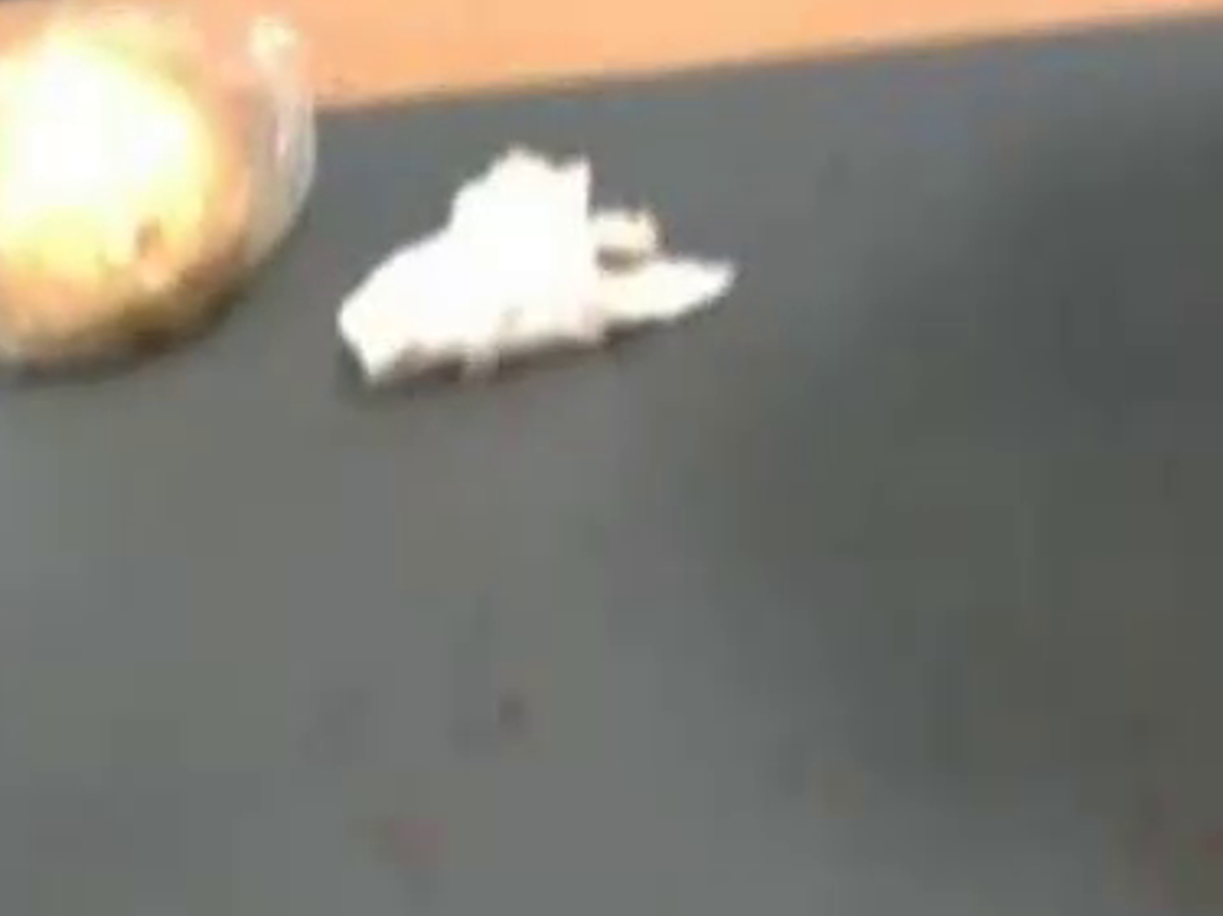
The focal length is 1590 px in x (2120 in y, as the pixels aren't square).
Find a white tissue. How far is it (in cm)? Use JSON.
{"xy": [526, 268], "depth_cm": 39.3}
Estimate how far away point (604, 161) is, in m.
0.467
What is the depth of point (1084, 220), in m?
0.396
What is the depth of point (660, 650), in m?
0.323
